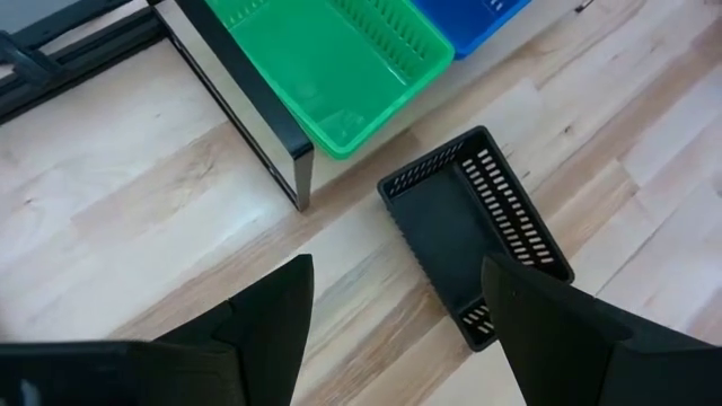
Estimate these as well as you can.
the green basket seen at x=327, y=68 sideways distance from gripper = Left by 4cm.
the black basket seen at x=474, y=230 left or right of hand = Right.
Up/down to aim the gripper at the green basket seen at x=327, y=68 (camera frame) = Up.
remaining stroke from the jaw tips to the black basket seen at x=474, y=230 = 23cm.
the green basket seen at x=327, y=68 forward separation from the fingertips along the approach axis = 22cm.
